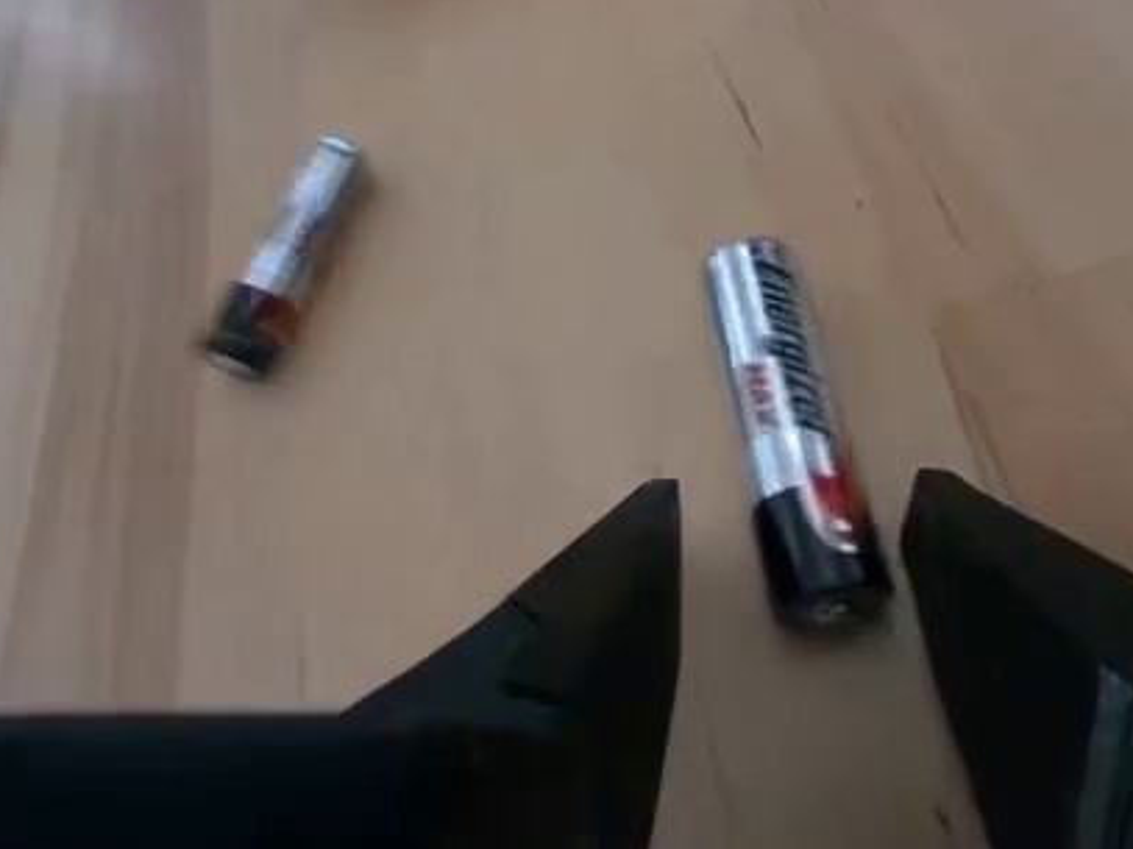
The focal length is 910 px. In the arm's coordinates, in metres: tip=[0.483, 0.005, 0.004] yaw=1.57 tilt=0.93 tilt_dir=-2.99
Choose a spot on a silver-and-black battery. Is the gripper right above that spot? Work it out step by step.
Silver-and-black battery: at (786, 424)
Spot straight below the gripper: (785, 521)
Gap right in the image ≈ 0.002 m
Gap up in the image ≈ 0.007 m
Image right, in the arm's axes = (cos(yaw), sin(yaw)) = (cos(1.57), sin(1.57)) = (0.001, 1.000)
Image up, in the arm's axes = (-sin(yaw), cos(yaw)) = (-1.000, 0.001)
Move = gap right × image right + gap up × image up = 0.002 × (0.001, 1.000) + 0.007 × (-1.000, 0.001) = (-0.007, 0.002) m
Goal = tip + move = (0.483, 0.005) + (-0.007, 0.002) = (0.476, 0.007) m
Distance to move = √((-0.007)² + 0.002²) = 0.007 m
Lined up (within 0.02 m)? 0.007 < 0.02, so yes
